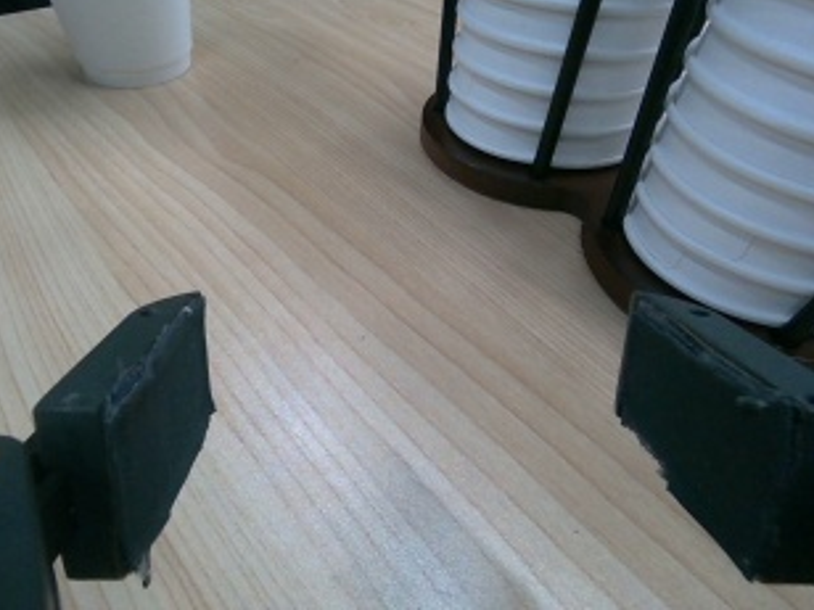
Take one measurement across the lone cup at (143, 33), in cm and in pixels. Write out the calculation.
Real size ~ 6.1 cm
Edge pixels: (67, 33), (191, 33)
Size in pixels = 191 - 67 = 124 px
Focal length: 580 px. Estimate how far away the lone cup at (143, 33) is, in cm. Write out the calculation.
Depth = focal length * real size / size in pixels = 580 * 6.1 / 124 = 28.5 cm
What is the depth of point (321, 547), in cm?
13.3
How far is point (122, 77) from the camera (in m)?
0.302
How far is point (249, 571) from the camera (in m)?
0.129
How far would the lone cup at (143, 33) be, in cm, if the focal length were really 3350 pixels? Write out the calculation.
Depth = focal length * real size / size in pixels = 3350 * 6.1 / 124 = 164.8 cm
